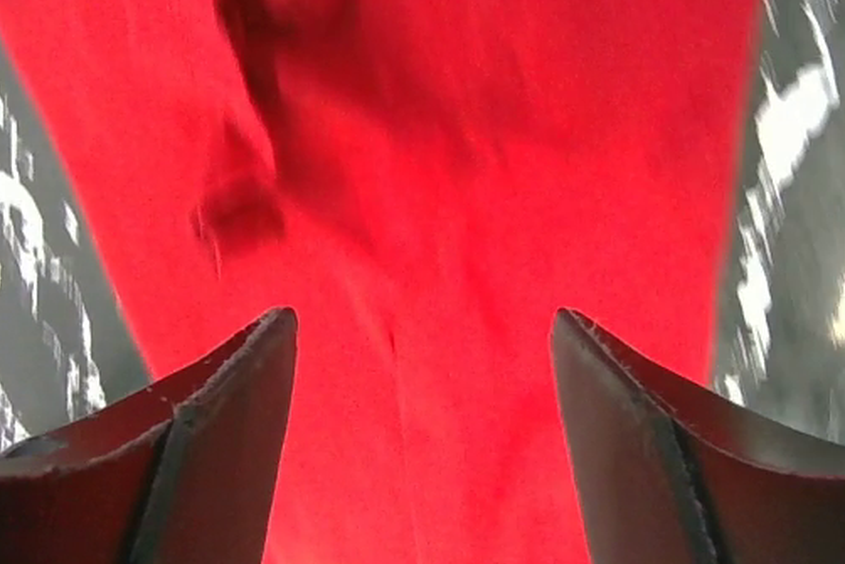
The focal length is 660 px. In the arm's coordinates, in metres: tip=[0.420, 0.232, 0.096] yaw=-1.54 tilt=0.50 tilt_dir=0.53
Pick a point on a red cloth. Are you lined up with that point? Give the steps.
Red cloth: at (401, 85)
Spot straight below the gripper: (486, 196)
Offset right in the picture: about -0.028 m
Offset up in the picture: about 0.036 m
Picture right, in the arm's axes = (cos(yaw), sin(yaw)) = (cos(-1.54), sin(-1.54)) = (0.031, -1.000)
Picture up, in the arm's axes = (-sin(yaw), cos(yaw)) = (1.000, 0.031)
Move = offset right * picture right + offset up * picture up = -0.028 * (0.031, -1.000) + 0.036 * (1.000, 0.031) = (0.035, 0.029) m
New position = tip + move = (0.420, 0.232) + (0.035, 0.029) = (0.455, 0.261) m
Distance to move = sqrt(0.035^2 + 0.029^2) = 0.045 m
Lined up (within 0.02 m)? 0.045 >= 0.02, so no
